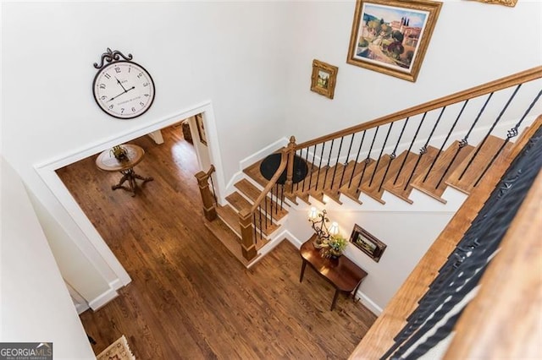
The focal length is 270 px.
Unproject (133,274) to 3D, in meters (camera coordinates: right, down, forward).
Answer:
(-1.98, 1.36, 3.85)

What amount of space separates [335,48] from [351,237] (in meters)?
2.47

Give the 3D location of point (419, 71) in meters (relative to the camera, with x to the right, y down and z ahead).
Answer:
(1.64, -1.20, 2.96)

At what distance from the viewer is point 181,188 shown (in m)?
5.17

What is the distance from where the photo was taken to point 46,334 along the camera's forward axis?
1350 mm

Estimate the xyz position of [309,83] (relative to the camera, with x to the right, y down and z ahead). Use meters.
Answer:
(0.59, -1.48, 4.09)

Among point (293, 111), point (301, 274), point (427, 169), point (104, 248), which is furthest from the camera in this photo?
point (293, 111)

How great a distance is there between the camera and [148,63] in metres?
2.58

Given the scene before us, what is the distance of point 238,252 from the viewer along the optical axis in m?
4.07

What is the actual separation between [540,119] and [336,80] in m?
2.32

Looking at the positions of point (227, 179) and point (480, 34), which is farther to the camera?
point (227, 179)

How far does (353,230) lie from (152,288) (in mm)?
2823

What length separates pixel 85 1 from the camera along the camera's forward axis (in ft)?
6.73

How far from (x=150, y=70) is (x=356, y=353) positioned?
2.80m

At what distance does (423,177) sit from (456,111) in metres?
1.12

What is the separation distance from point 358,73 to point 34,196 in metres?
3.75

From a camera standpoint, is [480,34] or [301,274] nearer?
[480,34]

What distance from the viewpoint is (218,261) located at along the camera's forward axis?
4039 mm

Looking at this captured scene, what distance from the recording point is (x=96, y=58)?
225 centimetres

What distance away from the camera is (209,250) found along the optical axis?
4164 millimetres

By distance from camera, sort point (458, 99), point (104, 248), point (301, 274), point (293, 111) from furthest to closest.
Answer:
point (293, 111) > point (301, 274) > point (104, 248) > point (458, 99)

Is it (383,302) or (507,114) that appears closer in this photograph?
(507,114)

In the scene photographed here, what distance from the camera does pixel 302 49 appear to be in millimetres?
3889
